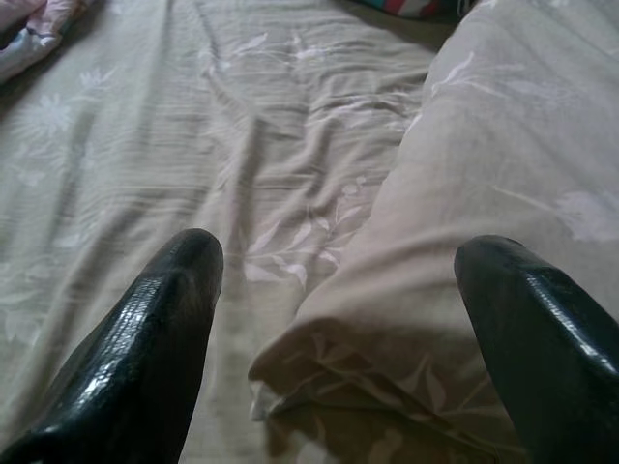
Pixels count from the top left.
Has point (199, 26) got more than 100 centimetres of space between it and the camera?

No.

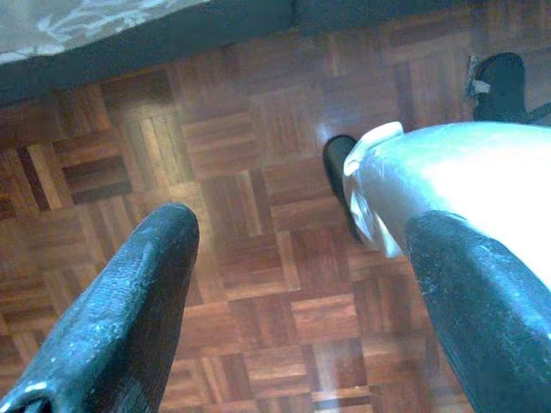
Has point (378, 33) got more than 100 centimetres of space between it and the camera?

No.

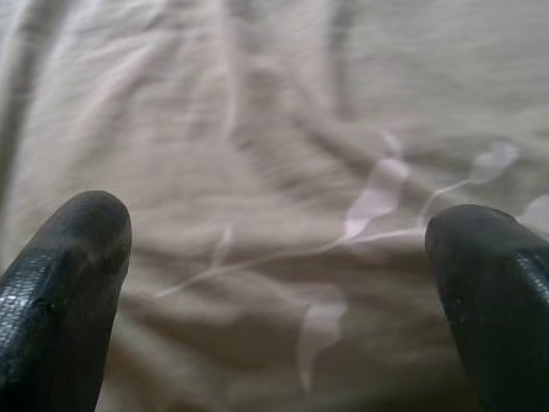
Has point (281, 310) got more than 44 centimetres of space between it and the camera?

No.

